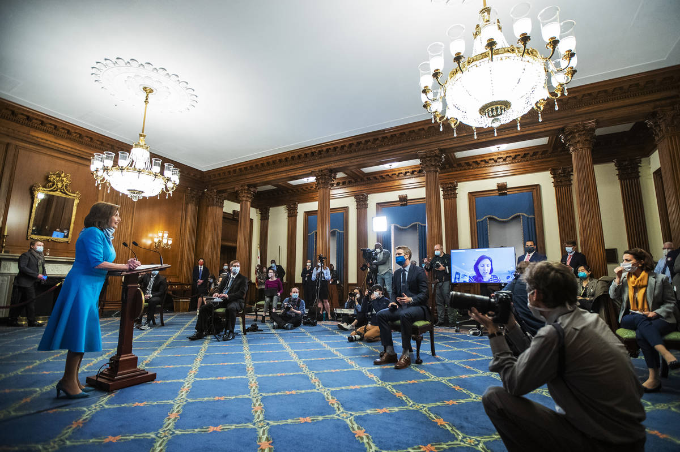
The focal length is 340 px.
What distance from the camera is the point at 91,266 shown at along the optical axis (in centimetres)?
256

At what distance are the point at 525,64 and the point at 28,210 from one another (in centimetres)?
951

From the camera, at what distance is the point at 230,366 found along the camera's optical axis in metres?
3.57

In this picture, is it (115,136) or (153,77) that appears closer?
(153,77)

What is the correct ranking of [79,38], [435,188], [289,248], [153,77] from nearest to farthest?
[79,38] → [153,77] → [435,188] → [289,248]

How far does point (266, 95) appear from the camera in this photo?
6676 millimetres

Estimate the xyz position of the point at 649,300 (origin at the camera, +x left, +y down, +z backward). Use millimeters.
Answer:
(-2893, 694, -3150)

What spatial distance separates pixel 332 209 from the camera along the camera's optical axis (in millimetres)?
11609

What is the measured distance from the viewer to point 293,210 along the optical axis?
40.5ft

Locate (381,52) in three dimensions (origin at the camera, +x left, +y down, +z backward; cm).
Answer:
(-66, -279, -541)

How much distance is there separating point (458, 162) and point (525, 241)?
2.73 m

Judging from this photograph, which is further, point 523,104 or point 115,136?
point 115,136

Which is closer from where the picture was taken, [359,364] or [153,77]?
[359,364]

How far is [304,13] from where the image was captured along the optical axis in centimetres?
464

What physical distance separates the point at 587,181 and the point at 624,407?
636 cm

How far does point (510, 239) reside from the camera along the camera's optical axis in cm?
900

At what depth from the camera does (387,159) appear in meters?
8.27

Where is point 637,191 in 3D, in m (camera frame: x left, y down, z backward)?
(-6.81, -0.79, -7.71)

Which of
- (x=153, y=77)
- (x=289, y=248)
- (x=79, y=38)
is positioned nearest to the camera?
(x=79, y=38)

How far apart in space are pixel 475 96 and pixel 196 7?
3.82 meters

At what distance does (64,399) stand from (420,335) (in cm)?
327

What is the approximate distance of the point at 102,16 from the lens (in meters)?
4.67

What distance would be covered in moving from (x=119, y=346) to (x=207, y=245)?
25.9 feet
